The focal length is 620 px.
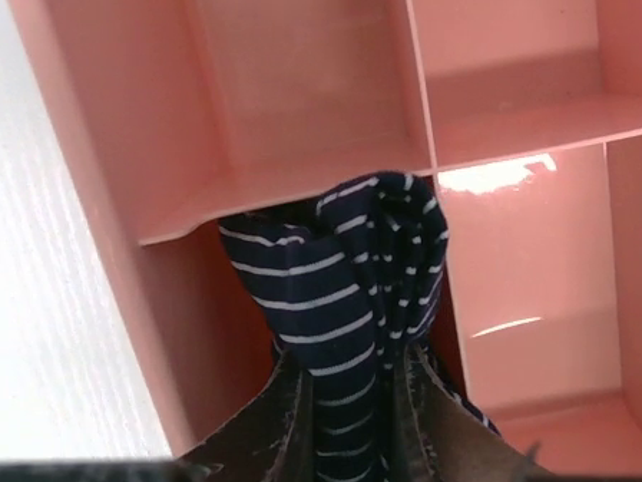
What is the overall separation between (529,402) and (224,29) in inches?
6.23

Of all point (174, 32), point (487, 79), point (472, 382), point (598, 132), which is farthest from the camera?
point (472, 382)

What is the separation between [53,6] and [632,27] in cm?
13.5

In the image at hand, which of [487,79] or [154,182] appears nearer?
[154,182]

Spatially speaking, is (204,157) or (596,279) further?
(596,279)

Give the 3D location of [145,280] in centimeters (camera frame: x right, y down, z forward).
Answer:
(-3.2, 0.7, 11.5)

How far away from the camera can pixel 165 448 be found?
0.227 meters

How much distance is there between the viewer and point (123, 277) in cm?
11.0

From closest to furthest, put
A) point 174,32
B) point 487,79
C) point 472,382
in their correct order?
point 174,32 → point 487,79 → point 472,382

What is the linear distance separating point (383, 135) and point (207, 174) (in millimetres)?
56

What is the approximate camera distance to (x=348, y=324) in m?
0.117

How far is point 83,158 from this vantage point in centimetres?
10.4

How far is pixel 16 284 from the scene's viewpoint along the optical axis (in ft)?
0.691

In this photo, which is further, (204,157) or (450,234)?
(450,234)

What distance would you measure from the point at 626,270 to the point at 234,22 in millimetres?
140

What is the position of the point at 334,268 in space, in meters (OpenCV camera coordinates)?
(0.002, 0.005, 0.115)

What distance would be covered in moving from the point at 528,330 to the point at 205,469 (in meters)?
0.157

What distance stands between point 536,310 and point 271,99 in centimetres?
11.0

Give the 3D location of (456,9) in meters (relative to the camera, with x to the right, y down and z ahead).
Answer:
(0.039, -0.067, 0.181)

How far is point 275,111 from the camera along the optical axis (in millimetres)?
189

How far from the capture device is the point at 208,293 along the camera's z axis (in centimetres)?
14.5

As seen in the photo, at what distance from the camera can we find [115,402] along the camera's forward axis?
8.73 inches

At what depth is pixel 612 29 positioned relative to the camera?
6.74 inches
